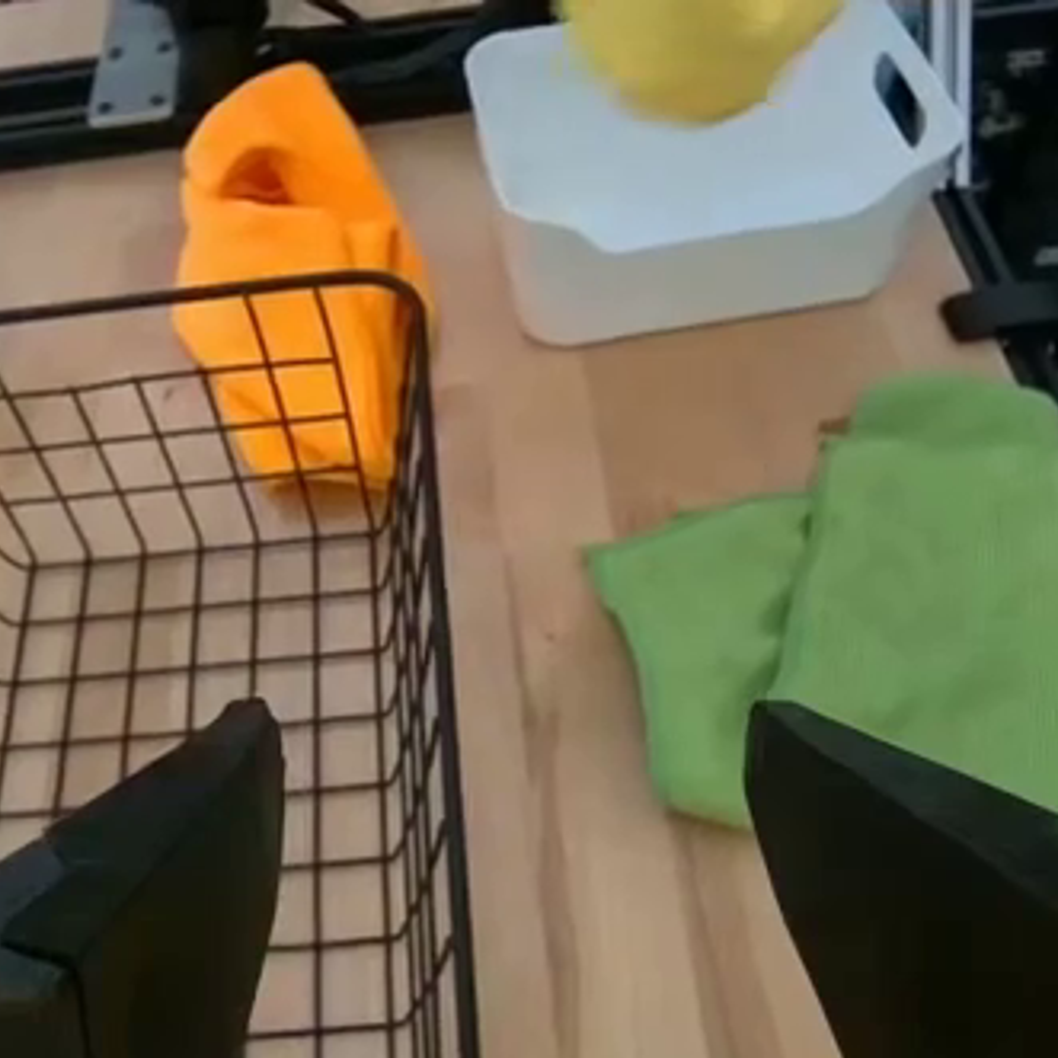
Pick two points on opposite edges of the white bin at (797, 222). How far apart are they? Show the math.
Physical span ≈ 20.9 cm
Edge pixels: (497, 196), (960, 119)
Apparent span = √((960 - 497)² + (196 - 119)²) = 469 px
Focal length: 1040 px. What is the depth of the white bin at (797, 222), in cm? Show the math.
Depth = focal length · physical span / apparent span = 1040 · 20.9 / 469 = 46.3 cm
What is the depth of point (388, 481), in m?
0.450
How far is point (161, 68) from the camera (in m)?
0.605
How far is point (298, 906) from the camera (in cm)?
36.9
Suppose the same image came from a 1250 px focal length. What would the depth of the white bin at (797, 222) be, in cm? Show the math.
Depth = focal length · physical span / apparent span = 1250 · 20.9 / 469 = 55.7 cm
